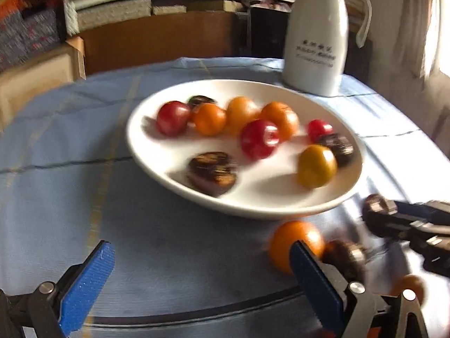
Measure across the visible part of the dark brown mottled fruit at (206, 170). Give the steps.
Real span: about 4.0 cm
Edge pixels: (188, 164), (236, 180)
Span in the image = sqrt((236 - 188)^2 + (180 - 164)^2) = 51 px
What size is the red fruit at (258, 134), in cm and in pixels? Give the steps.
Real span: about 3.6 cm
Edge pixels: (255, 120), (264, 158)
Span in the image = sqrt((264 - 255)^2 + (158 - 120)^2) = 39 px
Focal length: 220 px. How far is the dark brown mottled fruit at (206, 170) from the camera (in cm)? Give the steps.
Distance from the camera = focal length * real span / span in the image = 220 * 4.0 / 51 = 17.3 cm
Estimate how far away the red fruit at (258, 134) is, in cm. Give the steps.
Distance from the camera = focal length * real span / span in the image = 220 * 3.6 / 39 = 20.3 cm
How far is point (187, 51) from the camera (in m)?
0.97
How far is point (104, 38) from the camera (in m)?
0.83
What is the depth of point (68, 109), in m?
0.33
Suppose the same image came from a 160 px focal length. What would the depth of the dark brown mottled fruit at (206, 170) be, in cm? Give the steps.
Distance from the camera = focal length * real span / span in the image = 160 * 4.0 / 51 = 12.5 cm
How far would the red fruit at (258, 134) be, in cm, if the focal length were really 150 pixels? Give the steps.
Distance from the camera = focal length * real span / span in the image = 150 * 3.6 / 39 = 13.8 cm
